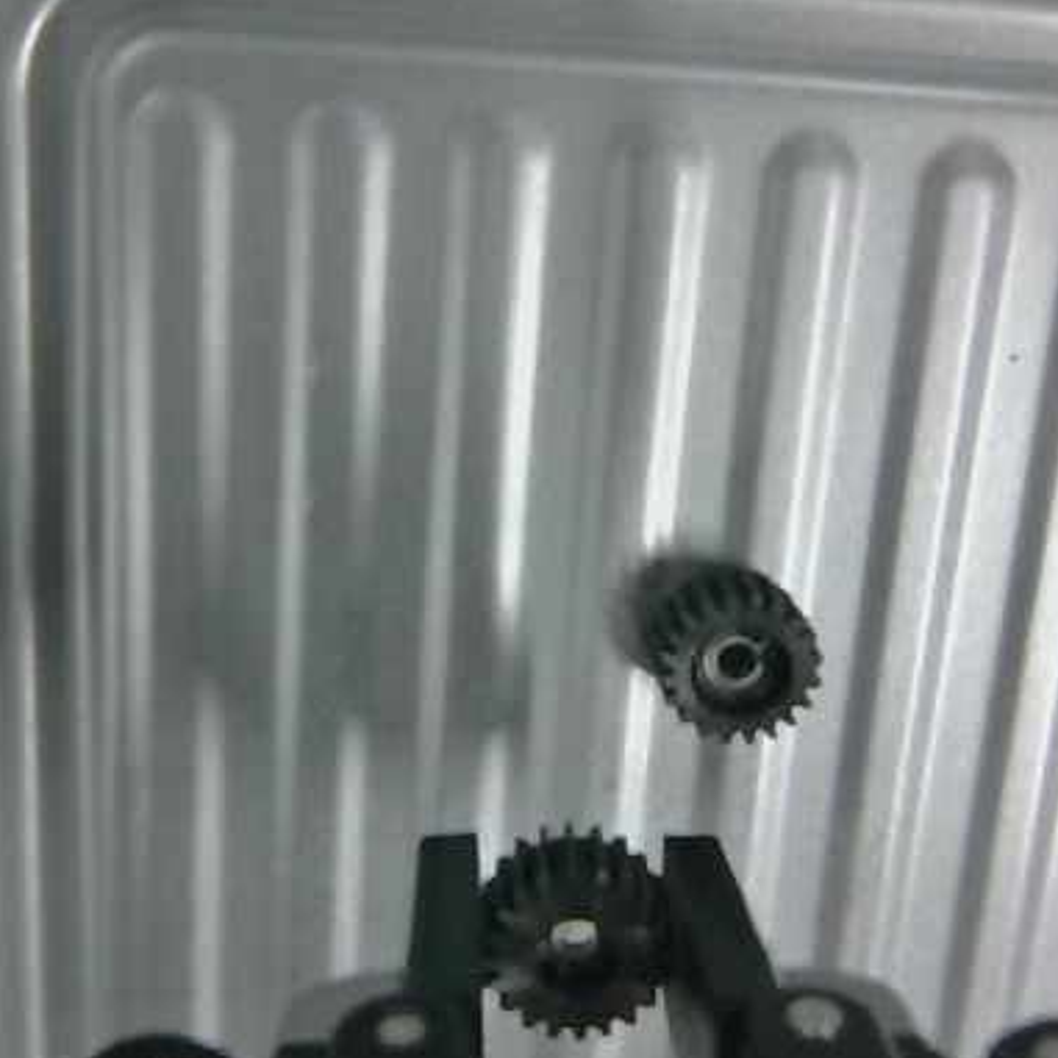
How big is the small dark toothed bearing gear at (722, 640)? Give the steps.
True size ≈ 2.7 cm
Edges: (680, 584), (785, 724)
Size in pixels = sqrt((785 - 680)^2 + (724 - 584)^2) = 175 px
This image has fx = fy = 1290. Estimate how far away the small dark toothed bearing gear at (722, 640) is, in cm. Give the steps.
Distance = focal length * true size / size in pixels = 1290 * 2.7 / 175 = 19.9 cm
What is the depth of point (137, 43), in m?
0.192
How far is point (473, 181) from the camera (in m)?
0.198
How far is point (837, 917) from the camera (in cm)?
23.1
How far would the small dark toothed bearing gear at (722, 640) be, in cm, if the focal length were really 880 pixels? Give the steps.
Distance = focal length * true size / size in pixels = 880 * 2.7 / 175 = 13.6 cm
